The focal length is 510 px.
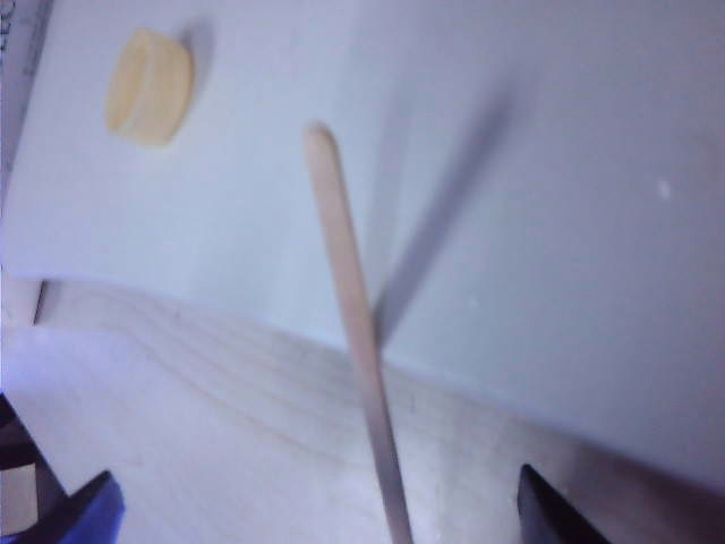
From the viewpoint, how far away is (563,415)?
0.06 metres

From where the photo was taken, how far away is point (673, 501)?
0.10m

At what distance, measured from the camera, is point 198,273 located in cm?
13.3

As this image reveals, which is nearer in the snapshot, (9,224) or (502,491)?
(502,491)

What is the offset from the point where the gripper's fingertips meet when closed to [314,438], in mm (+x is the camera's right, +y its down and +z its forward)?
(-10, 20, 80)

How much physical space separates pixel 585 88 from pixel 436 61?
0.03 meters

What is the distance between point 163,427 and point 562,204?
236 millimetres

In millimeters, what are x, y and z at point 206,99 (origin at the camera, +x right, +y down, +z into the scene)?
(-46, -48, 146)

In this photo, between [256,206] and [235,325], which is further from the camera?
[235,325]

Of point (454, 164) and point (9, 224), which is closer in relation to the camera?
point (454, 164)

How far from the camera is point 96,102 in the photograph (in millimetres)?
221

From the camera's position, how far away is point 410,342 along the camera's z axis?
0.08 m

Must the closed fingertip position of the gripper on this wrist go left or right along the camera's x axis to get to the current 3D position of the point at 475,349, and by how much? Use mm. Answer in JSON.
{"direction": "right", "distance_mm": 24}

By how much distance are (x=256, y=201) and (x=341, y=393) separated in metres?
0.08

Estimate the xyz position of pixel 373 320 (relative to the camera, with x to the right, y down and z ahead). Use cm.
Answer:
(0.1, 0.9, 8.8)

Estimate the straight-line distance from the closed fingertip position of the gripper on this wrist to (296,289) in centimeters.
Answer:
3.5

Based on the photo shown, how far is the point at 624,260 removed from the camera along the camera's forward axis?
6.0 centimetres

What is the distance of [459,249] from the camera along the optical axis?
77 mm

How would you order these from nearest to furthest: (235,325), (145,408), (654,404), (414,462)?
(654,404) < (414,462) < (235,325) < (145,408)

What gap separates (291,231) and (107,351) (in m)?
0.26

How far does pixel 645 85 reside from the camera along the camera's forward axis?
0.202 feet

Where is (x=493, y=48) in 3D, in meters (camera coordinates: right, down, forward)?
(0.019, -0.034, 0.078)

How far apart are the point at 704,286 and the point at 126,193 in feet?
0.57

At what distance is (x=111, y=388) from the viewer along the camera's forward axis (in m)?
0.30

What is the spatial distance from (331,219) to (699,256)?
6.1 cm

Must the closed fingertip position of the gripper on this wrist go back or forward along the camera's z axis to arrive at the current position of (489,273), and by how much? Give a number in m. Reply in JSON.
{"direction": "back", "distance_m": 0.023}

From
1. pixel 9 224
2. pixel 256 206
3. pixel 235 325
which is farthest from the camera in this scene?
pixel 9 224
